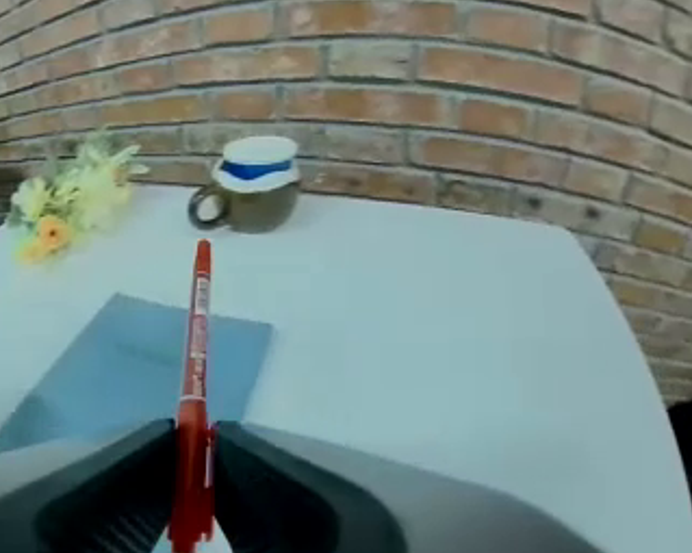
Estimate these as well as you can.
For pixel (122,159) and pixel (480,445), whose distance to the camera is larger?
pixel (122,159)
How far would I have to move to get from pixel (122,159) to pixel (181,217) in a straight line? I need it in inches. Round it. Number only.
4
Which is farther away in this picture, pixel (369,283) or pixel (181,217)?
pixel (181,217)
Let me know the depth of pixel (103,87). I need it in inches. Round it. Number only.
17
